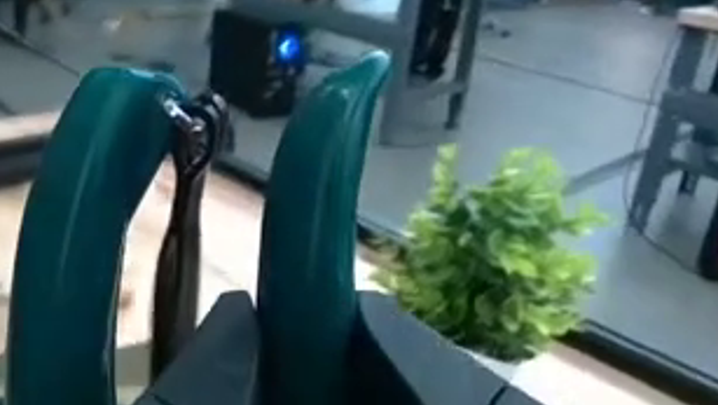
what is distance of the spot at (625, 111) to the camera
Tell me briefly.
4.46m.
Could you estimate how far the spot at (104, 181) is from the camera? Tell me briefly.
Maybe 0.09m.
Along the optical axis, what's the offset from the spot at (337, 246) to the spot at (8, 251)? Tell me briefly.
The spot at (8, 251) is farther by 0.47m.
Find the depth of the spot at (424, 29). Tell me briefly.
That's 3.78m.
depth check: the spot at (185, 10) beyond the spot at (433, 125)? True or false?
True
